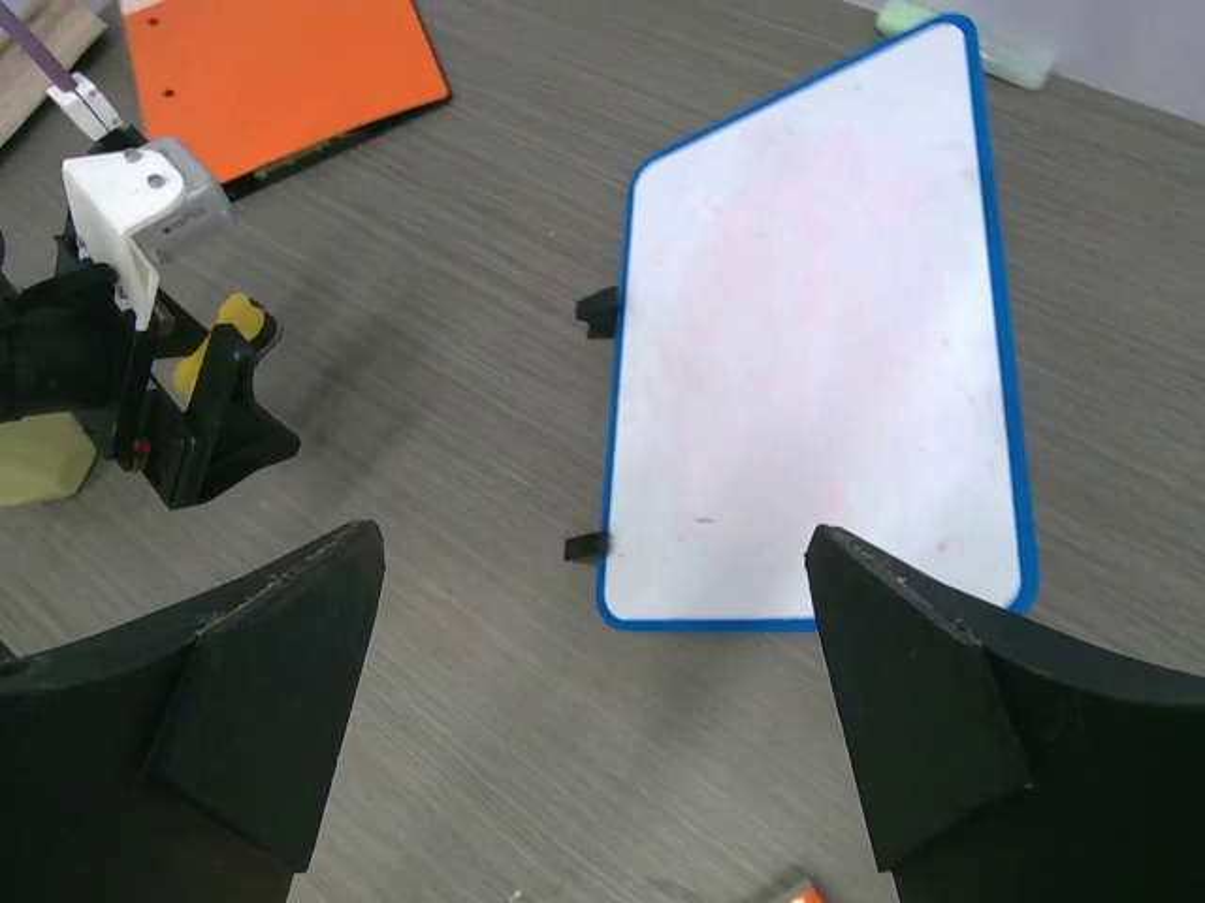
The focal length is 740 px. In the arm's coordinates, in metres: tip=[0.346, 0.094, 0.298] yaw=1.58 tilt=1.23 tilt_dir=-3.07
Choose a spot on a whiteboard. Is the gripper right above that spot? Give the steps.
Whiteboard: at (810, 360)
Spot straight below the gripper: (679, 655)
Offset right in the picture ~ 0.072 m
Offset up in the picture ~ 0.128 m
Picture right, in the arm's axes = (cos(yaw), sin(yaw)) = (cos(1.58), sin(1.58)) = (-0.009, 1.000)
Picture up, in the arm's axes = (-sin(yaw), cos(yaw)) = (-1.000, -0.009)
Move = offset right * picture right + offset up * picture up = 0.072 * (-0.009, 1.000) + 0.128 * (-1.000, -0.009) = (-0.129, 0.071) m
Goal = tip + move = (0.346, 0.094) + (-0.129, 0.071) = (0.217, 0.165) m
Length of the move = sqrt((-0.129)**2 + 0.071**2) = 0.147 m
Lined up (within 0.02 m)? 0.147 >= 0.02, so no
